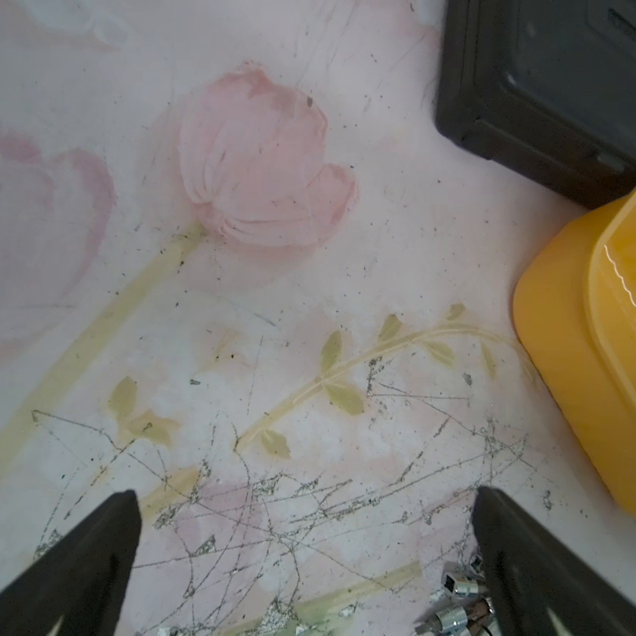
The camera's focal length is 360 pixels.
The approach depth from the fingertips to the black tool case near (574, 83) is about 8.1 inches.
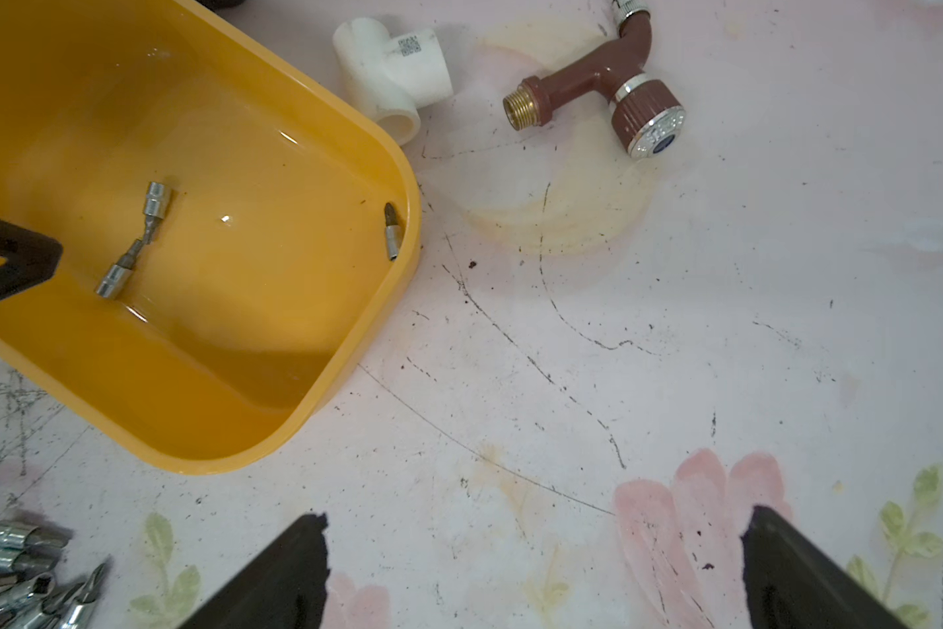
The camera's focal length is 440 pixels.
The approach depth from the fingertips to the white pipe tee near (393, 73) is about 8.1 inches.
